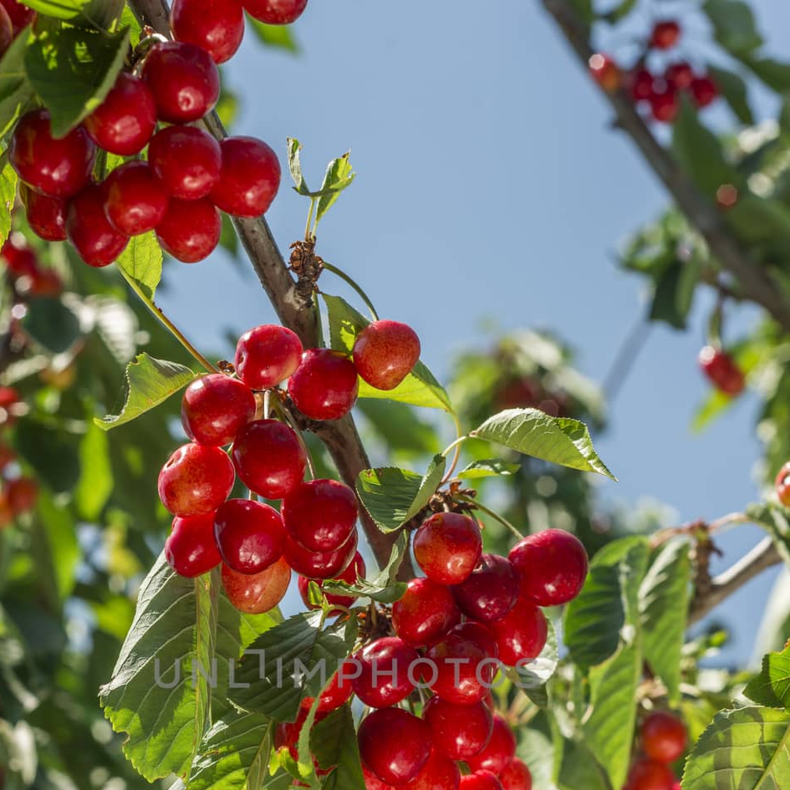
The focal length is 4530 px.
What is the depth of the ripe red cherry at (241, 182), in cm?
112.5
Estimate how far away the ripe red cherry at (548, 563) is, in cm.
116.2
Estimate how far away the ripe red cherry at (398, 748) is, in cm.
113.8
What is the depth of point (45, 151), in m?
1.109
